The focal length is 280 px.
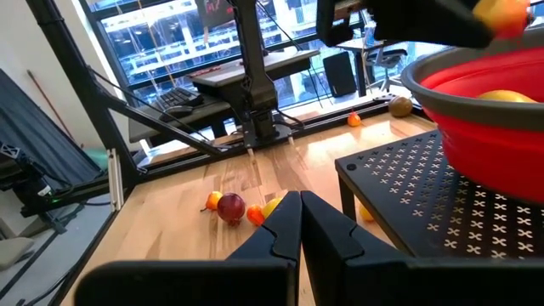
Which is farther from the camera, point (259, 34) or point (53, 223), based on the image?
point (53, 223)

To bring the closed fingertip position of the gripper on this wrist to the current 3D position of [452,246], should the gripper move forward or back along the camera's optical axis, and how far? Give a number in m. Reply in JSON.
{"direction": "forward", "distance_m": 0.053}

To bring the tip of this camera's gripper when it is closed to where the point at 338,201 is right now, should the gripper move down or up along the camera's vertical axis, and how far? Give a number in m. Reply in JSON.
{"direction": "down", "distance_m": 0.060}

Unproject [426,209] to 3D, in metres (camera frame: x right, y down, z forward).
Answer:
(0.107, 0.040, 0.195)

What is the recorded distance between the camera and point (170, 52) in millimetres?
3382

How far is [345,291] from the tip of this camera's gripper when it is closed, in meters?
0.05

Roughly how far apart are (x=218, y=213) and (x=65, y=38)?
1.585 feet

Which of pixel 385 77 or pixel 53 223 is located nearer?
pixel 53 223

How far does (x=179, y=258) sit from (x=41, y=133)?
9.053 ft

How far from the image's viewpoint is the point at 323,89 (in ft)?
11.49

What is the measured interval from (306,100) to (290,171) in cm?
308.3

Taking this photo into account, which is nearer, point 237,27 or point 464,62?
point 464,62

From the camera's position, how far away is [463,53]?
256 millimetres

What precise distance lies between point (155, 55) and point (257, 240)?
3840 millimetres

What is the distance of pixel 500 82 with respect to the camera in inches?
10.00

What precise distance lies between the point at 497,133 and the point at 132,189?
0.73m

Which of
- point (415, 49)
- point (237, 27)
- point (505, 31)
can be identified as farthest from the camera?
point (415, 49)

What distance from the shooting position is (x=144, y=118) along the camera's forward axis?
66.8 cm

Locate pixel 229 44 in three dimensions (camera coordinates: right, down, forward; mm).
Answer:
(-579, -1362, 3430)

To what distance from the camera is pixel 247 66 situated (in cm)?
62.1

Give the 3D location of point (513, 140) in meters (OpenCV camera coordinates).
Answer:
(0.124, -0.007, 0.142)

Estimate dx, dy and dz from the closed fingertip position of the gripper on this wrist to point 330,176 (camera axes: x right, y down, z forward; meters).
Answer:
(0.091, 0.024, 0.412)

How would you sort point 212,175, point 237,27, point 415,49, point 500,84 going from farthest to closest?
point 415,49, point 212,175, point 237,27, point 500,84

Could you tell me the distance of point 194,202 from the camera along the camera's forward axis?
55.5 centimetres

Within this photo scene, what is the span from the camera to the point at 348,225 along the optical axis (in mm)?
74

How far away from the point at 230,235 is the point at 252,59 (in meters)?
0.38

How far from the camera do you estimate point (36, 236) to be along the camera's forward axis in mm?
2258
